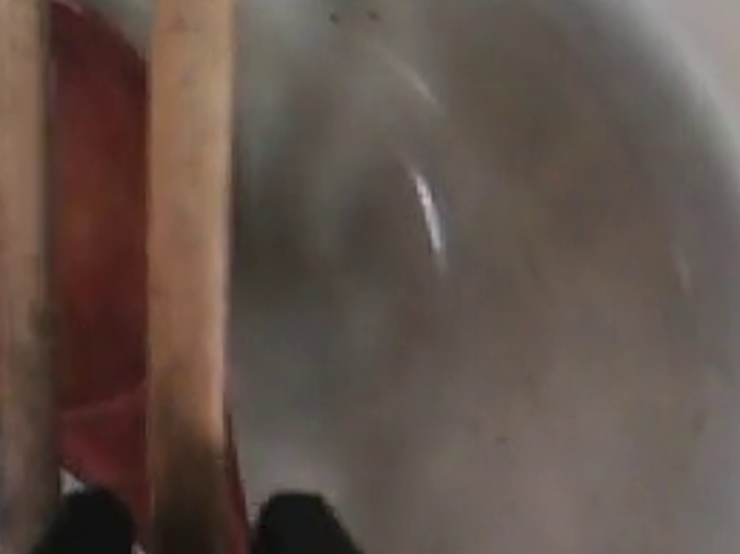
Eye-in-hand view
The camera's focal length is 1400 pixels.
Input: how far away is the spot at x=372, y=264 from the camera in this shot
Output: 0.177 m.
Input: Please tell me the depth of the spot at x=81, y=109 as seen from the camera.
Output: 0.154 m.
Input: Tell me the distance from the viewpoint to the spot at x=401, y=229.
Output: 0.175 m.
